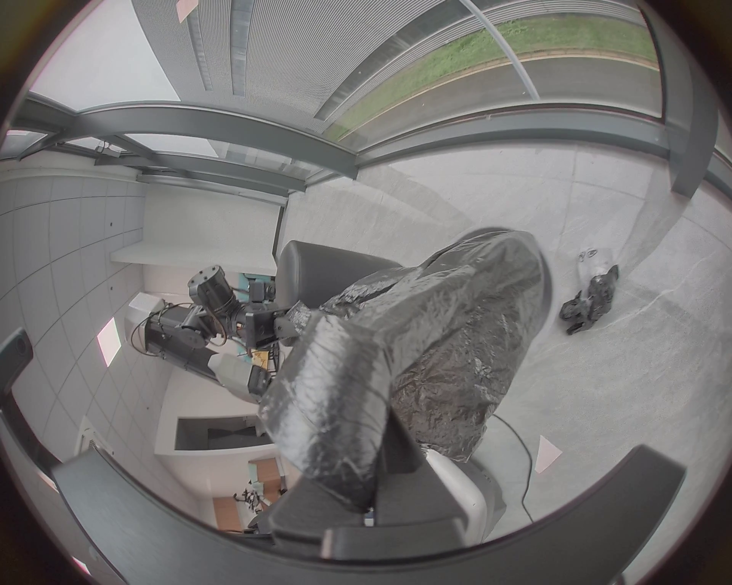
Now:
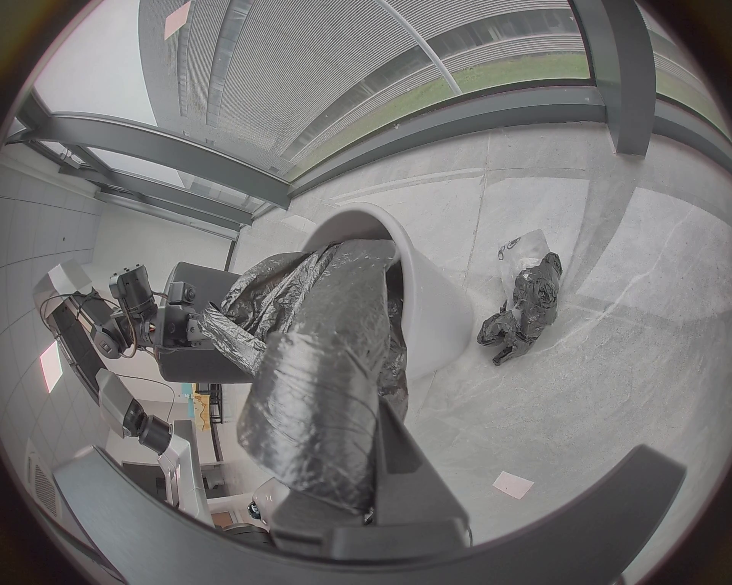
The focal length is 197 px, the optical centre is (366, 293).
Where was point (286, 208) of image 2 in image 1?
[353, 178]
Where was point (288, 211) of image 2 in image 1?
[356, 181]
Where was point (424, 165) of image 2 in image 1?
[517, 161]
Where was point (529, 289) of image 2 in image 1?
[598, 289]
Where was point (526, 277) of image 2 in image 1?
[598, 280]
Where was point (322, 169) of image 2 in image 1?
[400, 145]
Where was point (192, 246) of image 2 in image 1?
[242, 217]
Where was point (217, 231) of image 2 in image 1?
[266, 198]
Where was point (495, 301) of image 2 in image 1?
[572, 289]
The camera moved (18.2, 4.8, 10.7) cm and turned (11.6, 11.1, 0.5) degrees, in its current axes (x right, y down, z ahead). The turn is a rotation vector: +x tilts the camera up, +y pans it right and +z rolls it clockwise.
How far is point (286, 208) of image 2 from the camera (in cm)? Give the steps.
In image 1: (353, 178)
Lens distortion: too large to triangulate
Depth by eye ≈ 110.4 cm
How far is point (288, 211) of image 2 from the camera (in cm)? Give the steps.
In image 1: (356, 181)
Lens distortion: too large to triangulate
Depth by eye ≈ 110.4 cm
